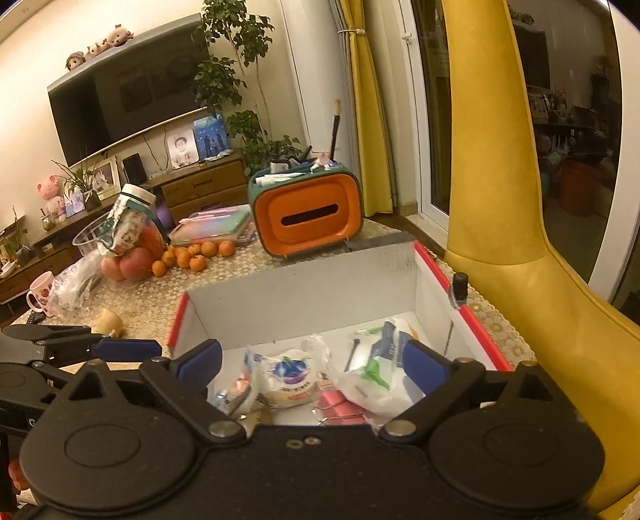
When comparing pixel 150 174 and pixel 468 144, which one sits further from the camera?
pixel 150 174

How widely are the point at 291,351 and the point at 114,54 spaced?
85.80 inches

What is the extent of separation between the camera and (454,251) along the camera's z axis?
47.9 cm

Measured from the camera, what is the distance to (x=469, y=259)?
447 millimetres

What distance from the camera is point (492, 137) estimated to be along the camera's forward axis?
340mm

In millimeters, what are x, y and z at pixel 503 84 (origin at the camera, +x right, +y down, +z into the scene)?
(264, -262, 288)

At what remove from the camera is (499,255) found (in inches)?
15.67

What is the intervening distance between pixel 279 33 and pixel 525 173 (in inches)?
67.62

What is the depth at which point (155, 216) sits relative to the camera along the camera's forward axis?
590 millimetres

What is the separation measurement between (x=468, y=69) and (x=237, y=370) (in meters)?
0.526

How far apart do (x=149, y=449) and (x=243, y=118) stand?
6.225 feet

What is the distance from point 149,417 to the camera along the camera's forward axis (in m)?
0.053

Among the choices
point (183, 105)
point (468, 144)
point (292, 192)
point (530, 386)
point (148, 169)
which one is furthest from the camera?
point (148, 169)

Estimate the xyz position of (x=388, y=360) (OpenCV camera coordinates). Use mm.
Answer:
(67, 79, 256)

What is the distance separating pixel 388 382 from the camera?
0.244 m

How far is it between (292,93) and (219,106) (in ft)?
1.514

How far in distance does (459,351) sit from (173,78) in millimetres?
2032

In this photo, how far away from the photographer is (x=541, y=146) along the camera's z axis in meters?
1.795

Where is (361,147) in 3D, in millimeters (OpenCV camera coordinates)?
(249, -663, 1463)

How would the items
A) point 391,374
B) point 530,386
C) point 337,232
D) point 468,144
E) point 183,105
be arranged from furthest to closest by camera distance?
point 183,105 > point 337,232 > point 468,144 > point 391,374 > point 530,386

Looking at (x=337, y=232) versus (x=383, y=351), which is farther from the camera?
(x=337, y=232)

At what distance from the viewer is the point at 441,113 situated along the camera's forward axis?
1.304 m

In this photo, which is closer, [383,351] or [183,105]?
[383,351]
